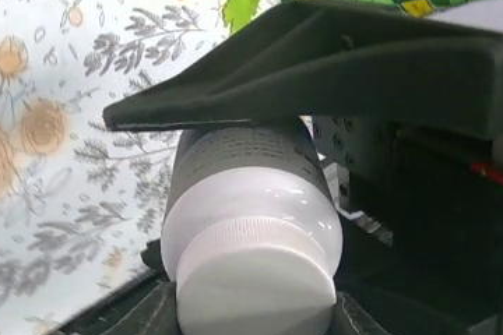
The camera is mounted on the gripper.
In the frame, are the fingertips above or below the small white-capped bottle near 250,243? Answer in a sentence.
In the frame, the fingertips are below the small white-capped bottle near 250,243.
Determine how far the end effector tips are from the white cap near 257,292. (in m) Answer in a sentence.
The white cap near 257,292 lies roughly 0.022 m from the fingertips.
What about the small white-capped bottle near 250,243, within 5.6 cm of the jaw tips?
yes
